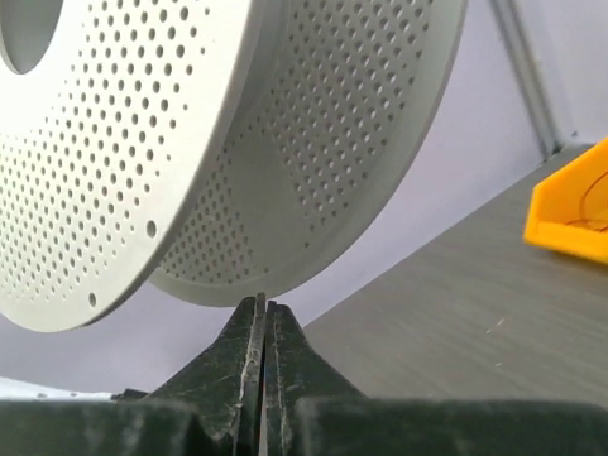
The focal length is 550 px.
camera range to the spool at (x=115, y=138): 11.5 centimetres
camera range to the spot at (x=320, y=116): 15.0 centimetres
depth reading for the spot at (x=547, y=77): 91.3 centimetres
